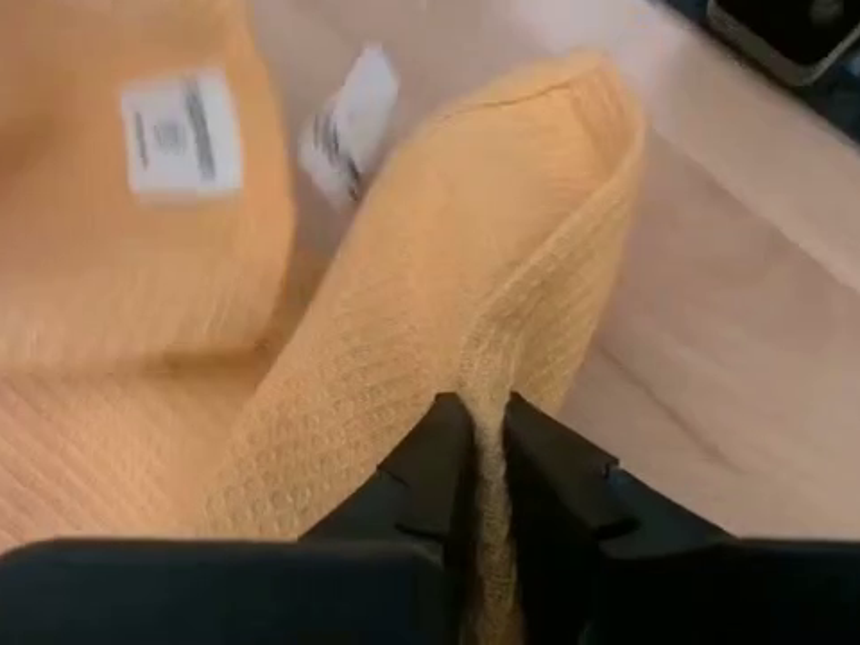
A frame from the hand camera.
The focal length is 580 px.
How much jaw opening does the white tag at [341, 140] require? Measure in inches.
Approximately 0.9 inches.
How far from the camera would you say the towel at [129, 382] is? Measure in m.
The towel at [129, 382] sits about 0.132 metres away.
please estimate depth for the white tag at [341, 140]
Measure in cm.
It's 18.0 centimetres away.
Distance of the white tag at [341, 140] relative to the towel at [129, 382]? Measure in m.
Straight line: 0.095 metres.
